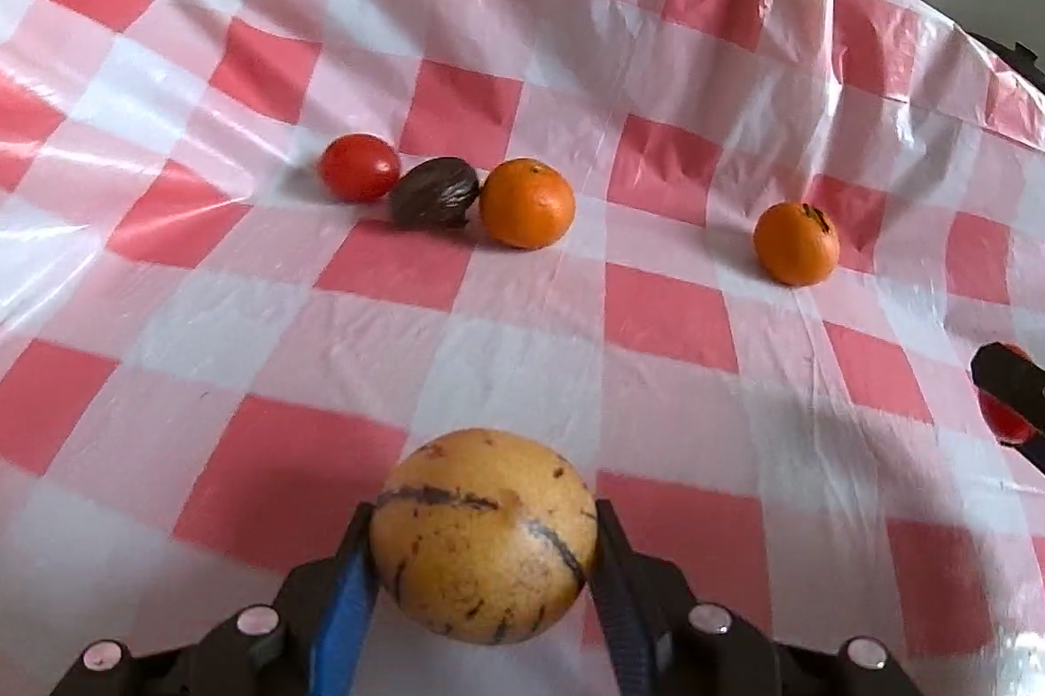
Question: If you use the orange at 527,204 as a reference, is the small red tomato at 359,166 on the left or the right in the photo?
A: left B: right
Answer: A: left

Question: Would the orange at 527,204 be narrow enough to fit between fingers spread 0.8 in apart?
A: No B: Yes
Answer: A: No

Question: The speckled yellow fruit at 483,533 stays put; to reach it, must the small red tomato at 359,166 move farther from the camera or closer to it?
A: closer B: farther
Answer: A: closer

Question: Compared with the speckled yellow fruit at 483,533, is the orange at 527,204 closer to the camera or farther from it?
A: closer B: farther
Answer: B: farther

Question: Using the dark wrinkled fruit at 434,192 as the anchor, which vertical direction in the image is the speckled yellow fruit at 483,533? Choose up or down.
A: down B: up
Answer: A: down

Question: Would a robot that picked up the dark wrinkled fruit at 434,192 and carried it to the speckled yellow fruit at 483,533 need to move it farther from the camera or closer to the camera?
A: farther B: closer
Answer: B: closer

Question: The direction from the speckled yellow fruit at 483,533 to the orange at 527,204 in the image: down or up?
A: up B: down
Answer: A: up

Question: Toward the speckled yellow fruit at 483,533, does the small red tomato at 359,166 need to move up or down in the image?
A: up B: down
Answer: B: down

